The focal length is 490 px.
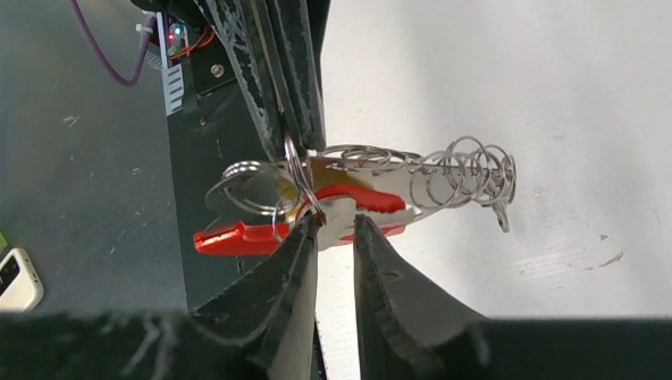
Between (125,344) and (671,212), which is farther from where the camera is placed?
(671,212)

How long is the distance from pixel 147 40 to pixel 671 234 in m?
0.551

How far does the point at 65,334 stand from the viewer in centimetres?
3.3

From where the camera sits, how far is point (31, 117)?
0.656m

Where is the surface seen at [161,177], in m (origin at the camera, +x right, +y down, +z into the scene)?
(-0.189, -0.014, 0.533)

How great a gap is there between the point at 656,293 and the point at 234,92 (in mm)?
404

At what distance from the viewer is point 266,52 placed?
0.374ft

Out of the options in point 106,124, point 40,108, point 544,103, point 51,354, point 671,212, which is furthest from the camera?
point 40,108

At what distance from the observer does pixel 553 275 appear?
352mm

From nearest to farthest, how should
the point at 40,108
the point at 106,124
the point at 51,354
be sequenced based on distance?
the point at 51,354
the point at 106,124
the point at 40,108

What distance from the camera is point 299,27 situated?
0.371 ft

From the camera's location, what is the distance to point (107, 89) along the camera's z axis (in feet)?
1.965

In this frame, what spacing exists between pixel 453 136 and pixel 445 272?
0.110 m

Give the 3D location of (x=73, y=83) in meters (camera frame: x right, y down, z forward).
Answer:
(-0.342, -0.139, 0.630)

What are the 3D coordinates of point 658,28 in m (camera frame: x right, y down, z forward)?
(0.236, -0.118, 0.348)

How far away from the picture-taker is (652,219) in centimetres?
33.2

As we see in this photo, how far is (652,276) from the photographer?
32.6 cm

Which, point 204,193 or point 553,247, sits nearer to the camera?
point 553,247

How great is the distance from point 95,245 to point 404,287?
55.1cm

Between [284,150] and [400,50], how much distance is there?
1.099ft

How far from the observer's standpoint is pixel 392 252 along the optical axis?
4.45 inches

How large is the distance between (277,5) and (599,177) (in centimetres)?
31.5
